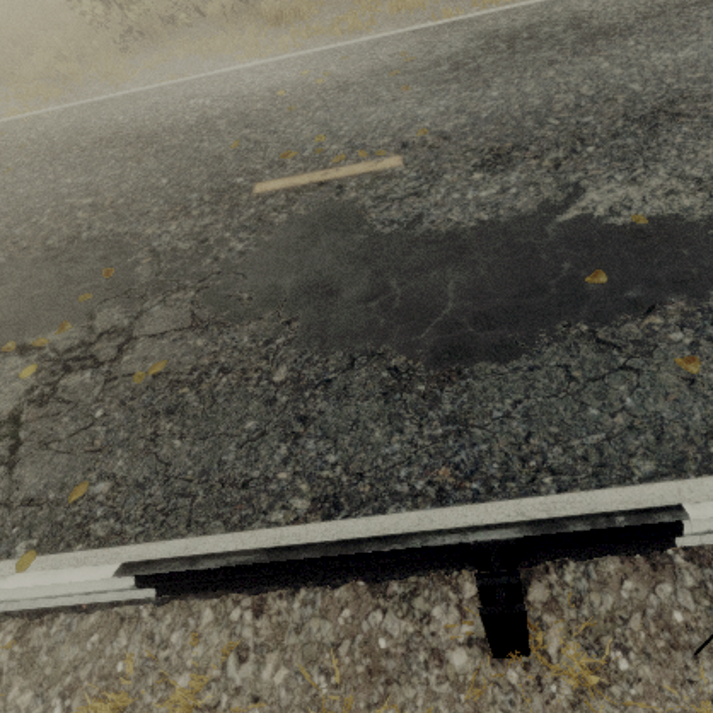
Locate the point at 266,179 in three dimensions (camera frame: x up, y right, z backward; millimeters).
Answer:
(1841, -909, -5707)

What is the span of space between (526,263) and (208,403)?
8.50ft

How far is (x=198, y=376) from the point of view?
4270 mm

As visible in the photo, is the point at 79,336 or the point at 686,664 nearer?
the point at 686,664

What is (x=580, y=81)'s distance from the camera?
5472 mm

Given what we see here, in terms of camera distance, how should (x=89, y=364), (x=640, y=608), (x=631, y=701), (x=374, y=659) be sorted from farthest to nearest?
(x=89, y=364), (x=374, y=659), (x=640, y=608), (x=631, y=701)

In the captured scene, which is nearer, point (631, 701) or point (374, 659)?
point (631, 701)

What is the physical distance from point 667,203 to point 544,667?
11.2ft

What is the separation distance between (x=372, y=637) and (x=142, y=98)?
318 inches

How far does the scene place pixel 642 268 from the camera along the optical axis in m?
3.77

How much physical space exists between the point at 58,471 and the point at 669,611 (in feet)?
13.0

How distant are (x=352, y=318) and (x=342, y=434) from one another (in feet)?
3.25

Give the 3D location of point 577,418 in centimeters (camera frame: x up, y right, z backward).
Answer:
(-38, 137, -326)

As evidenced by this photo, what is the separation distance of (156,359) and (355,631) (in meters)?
2.60

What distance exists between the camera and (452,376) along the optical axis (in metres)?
3.67

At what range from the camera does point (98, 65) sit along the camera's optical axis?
10.1 metres

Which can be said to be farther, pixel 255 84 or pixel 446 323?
pixel 255 84

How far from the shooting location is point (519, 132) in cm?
514

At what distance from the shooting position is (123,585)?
2.71m

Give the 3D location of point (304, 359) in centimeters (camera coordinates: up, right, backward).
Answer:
(-1, -37, -410)

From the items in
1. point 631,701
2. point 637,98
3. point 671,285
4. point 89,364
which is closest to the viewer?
point 631,701

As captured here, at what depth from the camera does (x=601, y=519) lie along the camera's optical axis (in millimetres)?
2177

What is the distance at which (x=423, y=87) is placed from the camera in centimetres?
621
